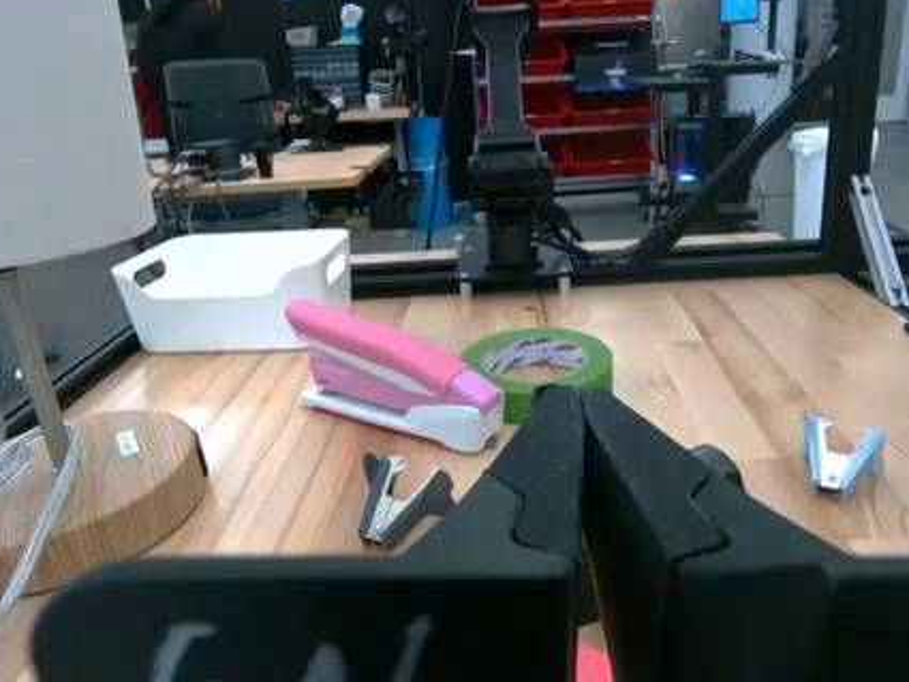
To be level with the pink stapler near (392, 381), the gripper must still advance 0.330 metres.
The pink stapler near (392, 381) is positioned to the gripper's left.
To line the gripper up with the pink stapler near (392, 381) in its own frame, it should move 0.098 metres left and 0.156 metres down.
